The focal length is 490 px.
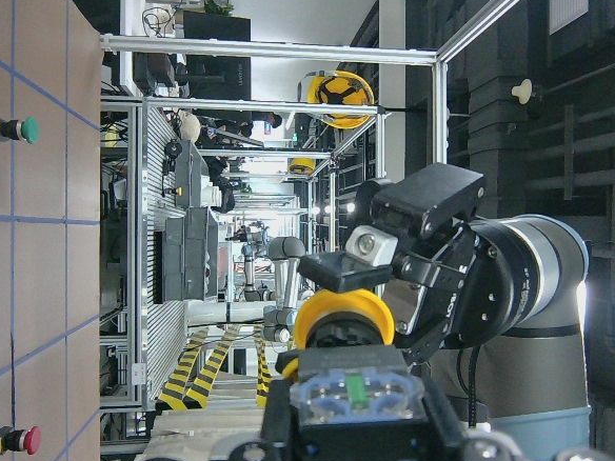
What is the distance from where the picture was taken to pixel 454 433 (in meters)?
0.111

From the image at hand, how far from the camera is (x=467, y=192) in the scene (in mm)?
232

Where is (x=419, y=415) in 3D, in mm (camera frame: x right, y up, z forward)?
(28, -47, 123)

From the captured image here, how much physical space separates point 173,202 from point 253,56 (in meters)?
1.060

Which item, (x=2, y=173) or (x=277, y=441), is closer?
(x=277, y=441)

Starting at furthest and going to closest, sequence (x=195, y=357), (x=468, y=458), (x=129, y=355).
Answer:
(x=195, y=357)
(x=129, y=355)
(x=468, y=458)

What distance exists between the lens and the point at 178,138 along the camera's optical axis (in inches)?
97.71

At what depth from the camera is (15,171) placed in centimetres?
81.2

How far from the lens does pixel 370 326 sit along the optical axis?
0.185 m

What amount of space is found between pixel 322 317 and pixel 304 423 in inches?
2.77

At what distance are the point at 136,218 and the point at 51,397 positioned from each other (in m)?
0.875

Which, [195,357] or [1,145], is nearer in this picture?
[1,145]

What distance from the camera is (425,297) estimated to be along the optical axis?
0.802ft

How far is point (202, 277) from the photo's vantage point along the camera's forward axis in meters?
2.013

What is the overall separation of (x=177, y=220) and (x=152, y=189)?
164mm

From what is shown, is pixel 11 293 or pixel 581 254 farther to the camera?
pixel 11 293

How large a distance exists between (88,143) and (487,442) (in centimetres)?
122.8

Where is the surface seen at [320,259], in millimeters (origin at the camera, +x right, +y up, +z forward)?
(5, -12, 197)

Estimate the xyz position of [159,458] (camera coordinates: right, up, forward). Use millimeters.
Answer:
(-31, -47, 102)

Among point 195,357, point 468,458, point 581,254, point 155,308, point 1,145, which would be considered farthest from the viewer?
point 195,357

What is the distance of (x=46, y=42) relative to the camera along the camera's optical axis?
93.5 cm

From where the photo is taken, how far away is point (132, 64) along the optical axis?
1.767 meters

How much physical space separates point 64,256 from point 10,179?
27.1 centimetres
